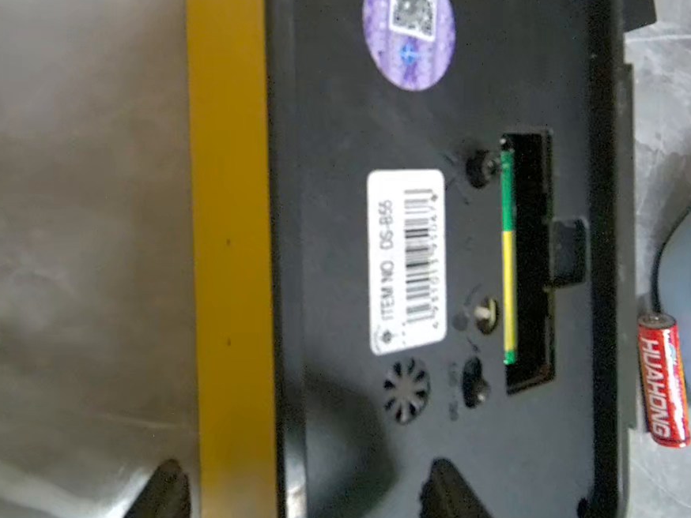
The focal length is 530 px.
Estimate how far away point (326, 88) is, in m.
0.09
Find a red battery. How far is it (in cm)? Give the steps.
Location: (662, 375)
Edge pixels: (654, 313), (670, 447)
Apparent size = sqrt((670 - 654)**2 + (447 - 313)**2) = 135 px
Physical size ~ 5.0 cm
Depth = focal length * physical size / apparent size = 530 * 5.0 / 135 = 19.6 cm
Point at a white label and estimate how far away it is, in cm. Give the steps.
Location: (404, 194)
Edge pixels: (405, 171), (408, 348)
Apparent size = sqrt((408 - 405)**2 + (348 - 171)**2) = 177 px
Physical size ~ 3.2 cm
Depth = focal length * physical size / apparent size = 530 * 3.2 / 177 = 9.6 cm
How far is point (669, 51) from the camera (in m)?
0.22
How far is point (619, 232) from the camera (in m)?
0.13
